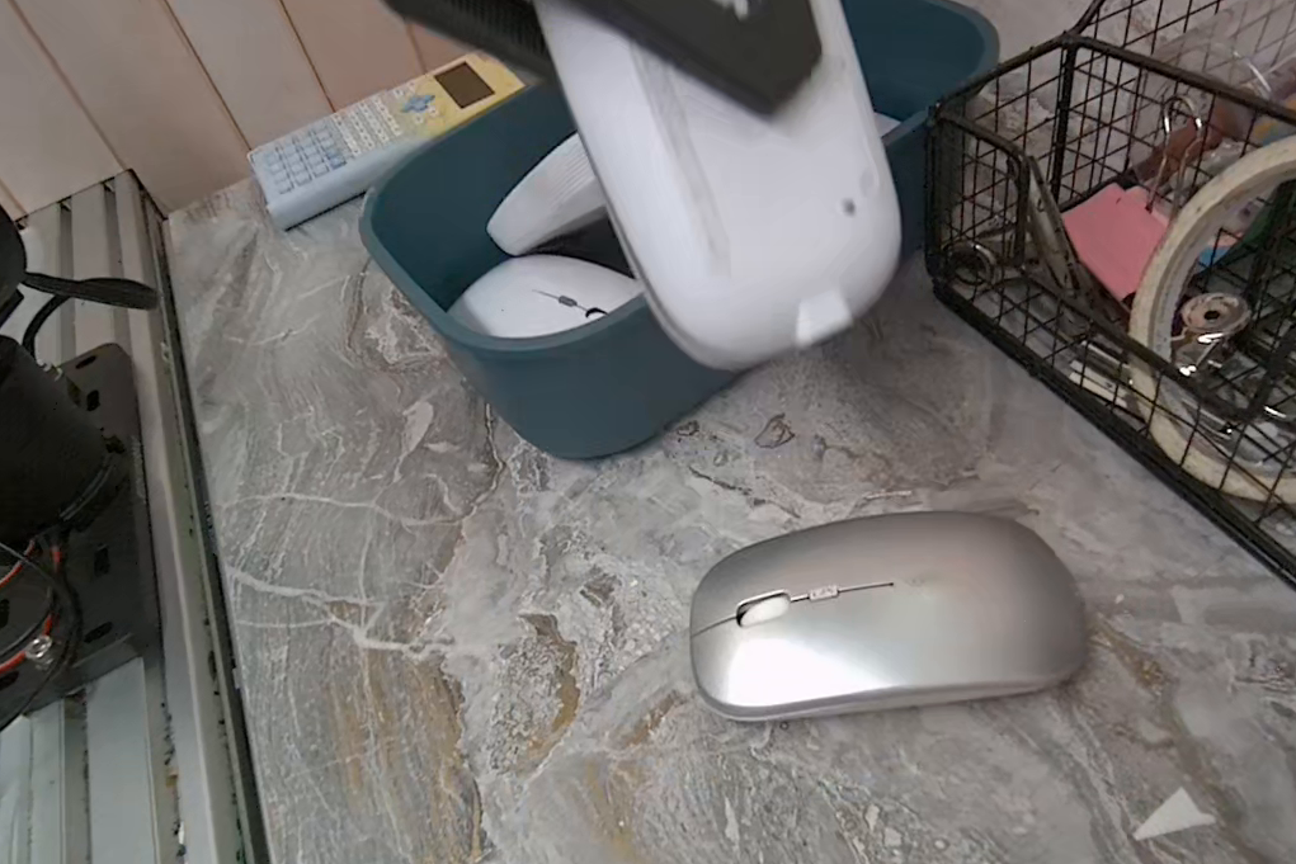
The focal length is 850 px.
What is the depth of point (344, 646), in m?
0.307
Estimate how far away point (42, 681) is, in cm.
30.7
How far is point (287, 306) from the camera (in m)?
0.450
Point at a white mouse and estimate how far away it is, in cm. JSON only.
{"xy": [540, 294], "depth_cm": 36.3}
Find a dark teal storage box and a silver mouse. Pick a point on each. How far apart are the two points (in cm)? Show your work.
Dark teal storage box: at (590, 390), depth ≈ 29.4 cm
Silver mouse: at (928, 607), depth ≈ 23.8 cm
Difference across the image ≈ 12.0 cm
Depth difference = 29.4 − 23.8 = 5.6 cm
Total distance = √(difference across the image² + depth difference²) = √(12.0² + 5.6²) = 13.2 cm
